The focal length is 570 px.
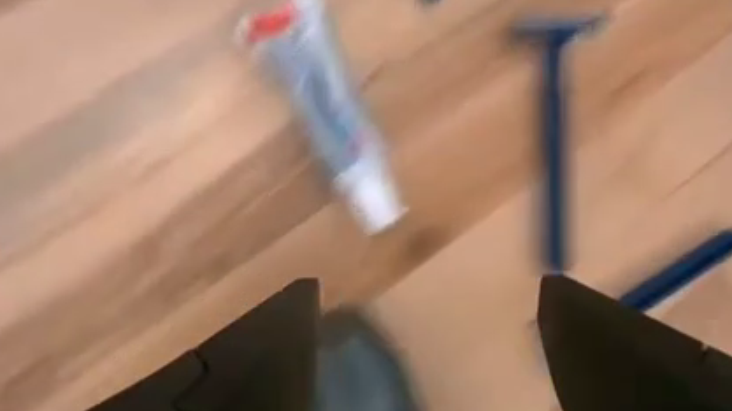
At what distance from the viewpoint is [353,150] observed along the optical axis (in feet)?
0.71

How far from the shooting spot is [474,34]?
250mm

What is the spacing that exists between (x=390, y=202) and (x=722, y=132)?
176mm

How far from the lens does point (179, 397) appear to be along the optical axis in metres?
0.06

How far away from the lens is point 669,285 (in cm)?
25.6

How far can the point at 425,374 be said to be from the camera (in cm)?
24.3

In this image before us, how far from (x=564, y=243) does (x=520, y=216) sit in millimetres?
24

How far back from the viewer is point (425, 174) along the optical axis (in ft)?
0.80

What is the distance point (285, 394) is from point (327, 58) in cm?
16.6

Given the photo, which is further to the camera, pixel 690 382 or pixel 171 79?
pixel 171 79

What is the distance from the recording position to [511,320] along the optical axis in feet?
0.82

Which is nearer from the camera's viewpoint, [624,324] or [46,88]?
[624,324]

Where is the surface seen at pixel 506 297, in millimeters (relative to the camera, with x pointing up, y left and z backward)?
(-41, -62, -250)

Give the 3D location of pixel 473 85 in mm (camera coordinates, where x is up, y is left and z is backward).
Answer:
(53, -47, -250)

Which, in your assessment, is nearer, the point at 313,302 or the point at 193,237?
the point at 313,302

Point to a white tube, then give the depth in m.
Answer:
(320, 99), 0.220 m

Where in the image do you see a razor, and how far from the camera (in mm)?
(550, 134), 251 mm

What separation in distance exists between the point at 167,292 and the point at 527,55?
185 millimetres

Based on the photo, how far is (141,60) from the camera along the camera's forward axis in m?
0.23
